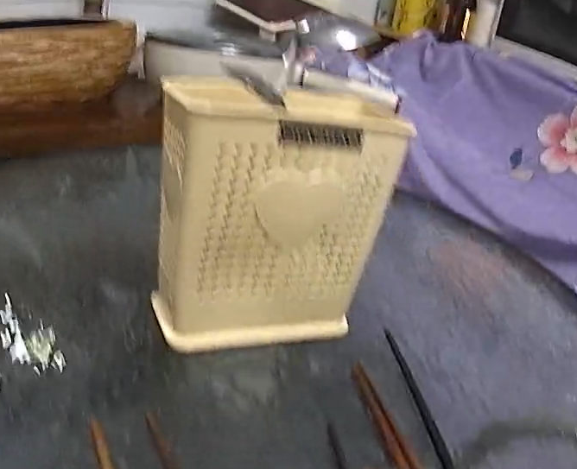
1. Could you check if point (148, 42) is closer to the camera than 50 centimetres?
No
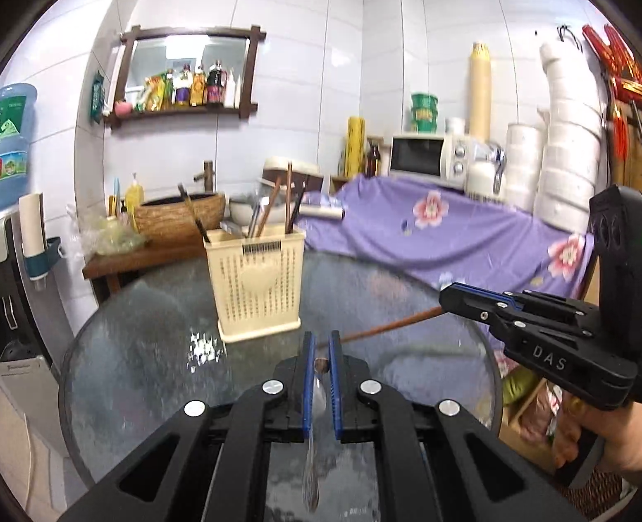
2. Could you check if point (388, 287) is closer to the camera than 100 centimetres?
Yes
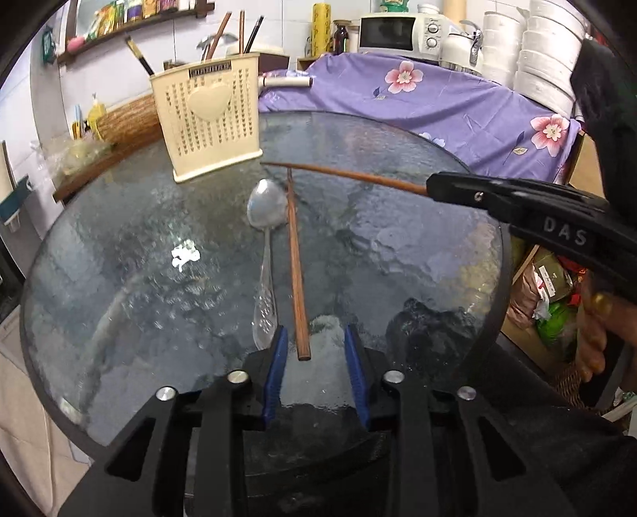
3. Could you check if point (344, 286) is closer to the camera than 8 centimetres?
No
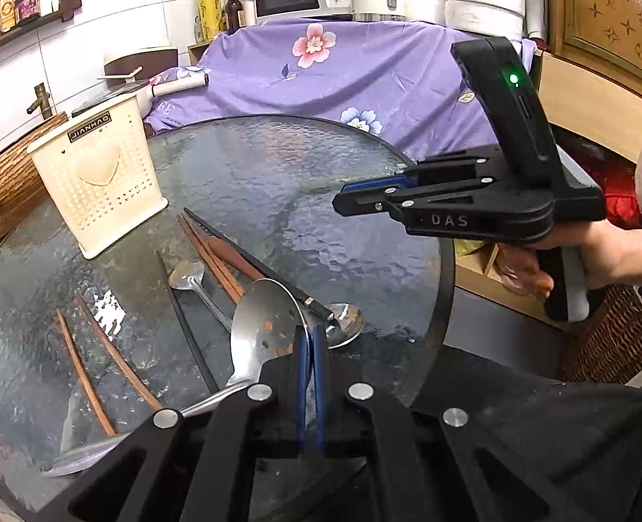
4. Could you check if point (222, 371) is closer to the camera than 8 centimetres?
No
